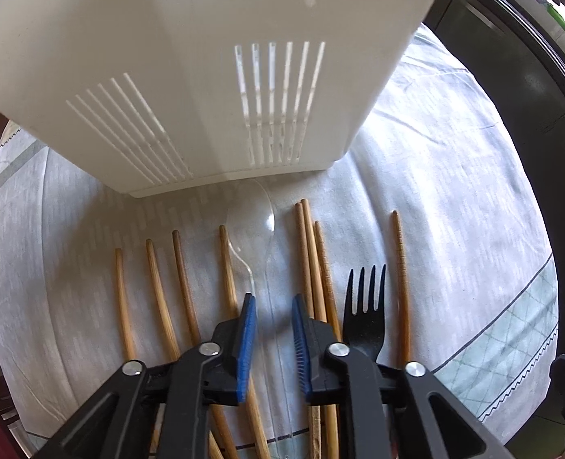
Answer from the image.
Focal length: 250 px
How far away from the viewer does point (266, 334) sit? About 12.6 centimetres from the camera.
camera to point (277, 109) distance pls It's 8.0 centimetres away.
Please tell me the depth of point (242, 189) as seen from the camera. It's about 14.3 centimetres away.
